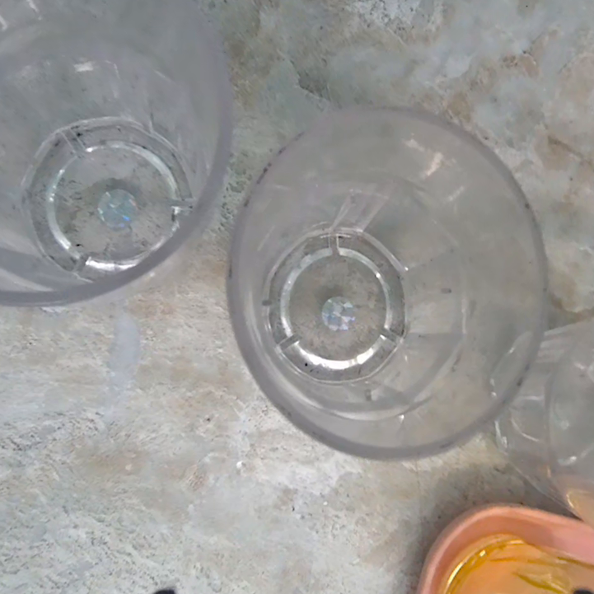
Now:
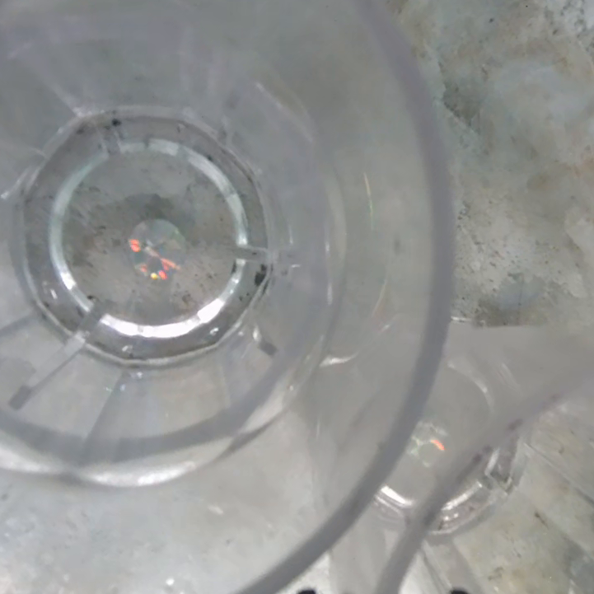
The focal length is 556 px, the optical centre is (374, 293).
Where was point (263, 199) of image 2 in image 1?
[184, 167]
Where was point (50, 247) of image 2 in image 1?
[49, 223]
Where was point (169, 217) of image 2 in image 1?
[123, 188]
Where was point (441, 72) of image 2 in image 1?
[294, 66]
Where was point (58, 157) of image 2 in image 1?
[45, 164]
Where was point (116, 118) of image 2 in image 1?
[78, 131]
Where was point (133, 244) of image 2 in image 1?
[102, 209]
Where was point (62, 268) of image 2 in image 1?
[58, 235]
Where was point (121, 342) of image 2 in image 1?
[103, 274]
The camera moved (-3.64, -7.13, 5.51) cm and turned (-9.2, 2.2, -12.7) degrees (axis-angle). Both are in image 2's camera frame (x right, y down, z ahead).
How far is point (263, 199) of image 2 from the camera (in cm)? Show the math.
In image 1: (184, 167)
Lens distortion: small, but non-square pixels can throw off triangulation
Estimated depth ≈ 14.6 cm
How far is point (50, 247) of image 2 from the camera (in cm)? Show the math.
In image 1: (49, 223)
Lens distortion: small
Corrected for the turn = (49, 223) rotated by (9.2, -2.2, 12.7) degrees = (40, 49)
Disparity in y = 49 - 247 = -198 px
Pixels from centre = 49 - 293 = -244 px
Depth = (focal length * move down - pixels from centre * move ahead) / disparity = (556 * (-7.13) - (-244) * 5.51) / (-198) = (-3964.28 - (-1344.44)) / (-198) = -2619.84 / (-198) = 13.2 cm
